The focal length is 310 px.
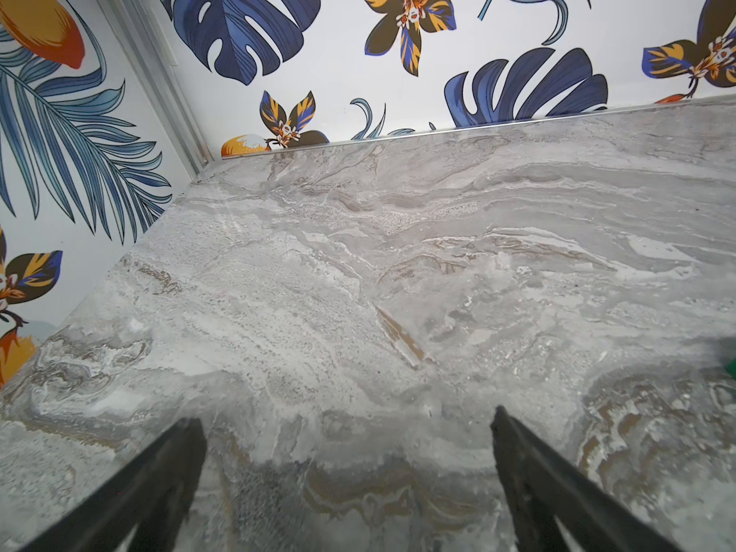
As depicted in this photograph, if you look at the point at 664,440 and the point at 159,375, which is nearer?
the point at 664,440

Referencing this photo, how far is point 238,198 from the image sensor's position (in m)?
0.358

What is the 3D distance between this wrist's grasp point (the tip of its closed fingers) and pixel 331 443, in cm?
7.6

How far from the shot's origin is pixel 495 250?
0.801ft

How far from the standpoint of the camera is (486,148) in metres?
0.357

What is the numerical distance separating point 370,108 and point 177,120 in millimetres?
288

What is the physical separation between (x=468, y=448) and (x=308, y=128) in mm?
455

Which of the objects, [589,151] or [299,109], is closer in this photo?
[589,151]

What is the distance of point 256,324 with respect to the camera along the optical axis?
223mm

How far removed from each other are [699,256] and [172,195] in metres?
0.558

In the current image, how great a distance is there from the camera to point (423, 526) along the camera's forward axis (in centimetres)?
13.7

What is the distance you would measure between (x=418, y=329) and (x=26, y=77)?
0.416 metres

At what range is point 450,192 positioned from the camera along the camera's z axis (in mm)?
308

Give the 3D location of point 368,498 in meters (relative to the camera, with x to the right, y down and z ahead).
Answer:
(-0.001, 0.095, 0.146)

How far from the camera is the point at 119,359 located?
0.710ft

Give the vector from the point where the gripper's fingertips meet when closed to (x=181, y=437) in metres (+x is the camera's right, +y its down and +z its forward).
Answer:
(-0.044, -0.006, -0.016)

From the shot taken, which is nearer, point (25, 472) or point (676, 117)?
point (25, 472)

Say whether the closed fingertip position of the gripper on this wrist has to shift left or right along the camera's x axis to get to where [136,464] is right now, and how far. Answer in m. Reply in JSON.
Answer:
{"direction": "left", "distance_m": 0.047}

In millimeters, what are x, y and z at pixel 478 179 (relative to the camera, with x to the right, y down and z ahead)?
(111, -93, 317)

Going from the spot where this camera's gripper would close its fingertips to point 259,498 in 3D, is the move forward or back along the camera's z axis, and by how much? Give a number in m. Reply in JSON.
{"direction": "forward", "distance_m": 0.052}

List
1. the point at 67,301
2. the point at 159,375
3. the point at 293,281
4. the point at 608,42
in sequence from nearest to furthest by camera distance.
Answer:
the point at 159,375, the point at 293,281, the point at 67,301, the point at 608,42

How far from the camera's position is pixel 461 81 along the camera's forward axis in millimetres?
409

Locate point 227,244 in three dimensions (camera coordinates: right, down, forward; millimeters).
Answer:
(-140, -29, 296)

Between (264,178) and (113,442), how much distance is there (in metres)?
0.298

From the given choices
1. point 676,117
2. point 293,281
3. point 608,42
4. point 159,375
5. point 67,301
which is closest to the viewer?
point 159,375

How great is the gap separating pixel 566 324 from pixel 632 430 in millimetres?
57

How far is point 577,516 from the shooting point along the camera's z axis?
0.233 ft
